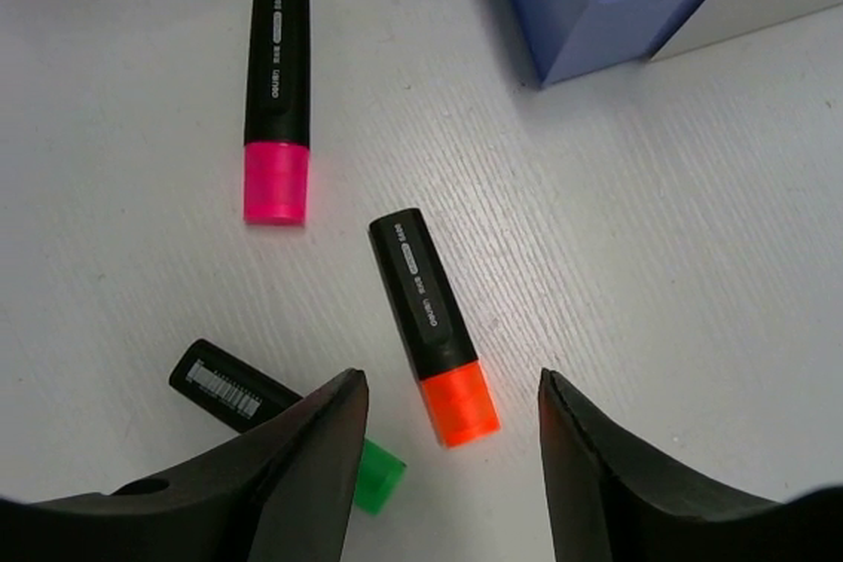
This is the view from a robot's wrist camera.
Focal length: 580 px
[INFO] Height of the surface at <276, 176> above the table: 15 mm
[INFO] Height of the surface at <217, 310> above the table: 0 mm
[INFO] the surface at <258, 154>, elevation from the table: 15 mm
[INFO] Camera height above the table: 266 mm
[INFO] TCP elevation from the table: 117 mm
